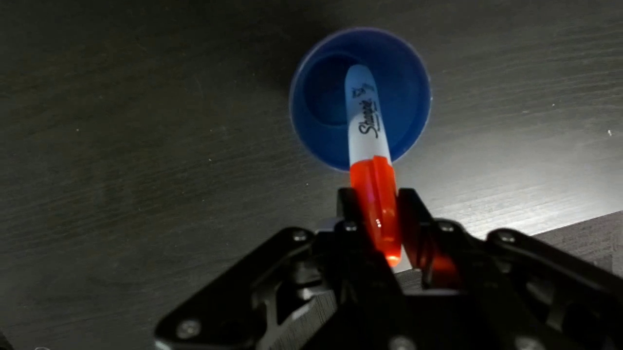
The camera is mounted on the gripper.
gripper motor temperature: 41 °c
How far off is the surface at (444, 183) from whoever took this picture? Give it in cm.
The surface at (444, 183) sits about 29.5 cm away.
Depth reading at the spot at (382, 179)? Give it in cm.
Looks like 16.5 cm.
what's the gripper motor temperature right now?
the gripper motor is at 41 °c.
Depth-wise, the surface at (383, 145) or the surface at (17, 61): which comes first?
The surface at (383, 145) is closer to the camera.
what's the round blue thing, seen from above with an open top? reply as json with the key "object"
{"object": "cup"}
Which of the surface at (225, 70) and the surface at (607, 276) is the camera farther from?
The surface at (225, 70).
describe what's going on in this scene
a black robot gripper is holding a sharpie marker with an orange cap over a blue cup. the cup sits on a dark wood-grain surface, with some light reflecting off it on the right.
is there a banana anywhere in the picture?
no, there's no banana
